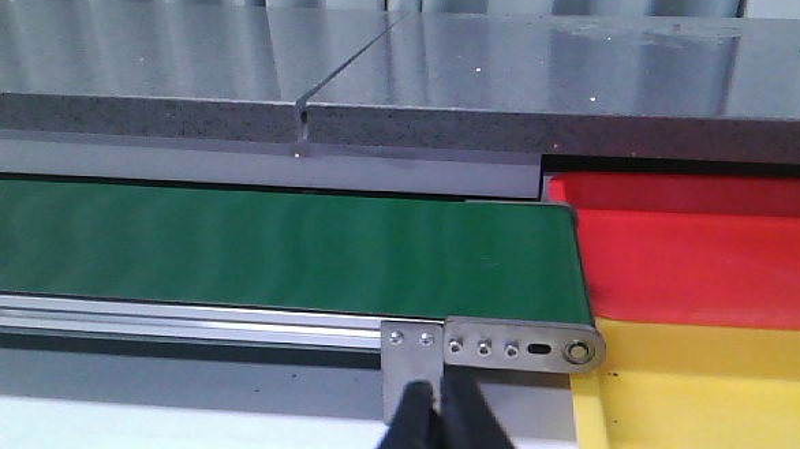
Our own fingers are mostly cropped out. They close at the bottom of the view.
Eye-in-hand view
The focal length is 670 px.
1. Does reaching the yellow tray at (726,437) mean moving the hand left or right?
right
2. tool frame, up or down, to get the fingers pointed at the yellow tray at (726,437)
Down.
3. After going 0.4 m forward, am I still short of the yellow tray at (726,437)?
Nope.
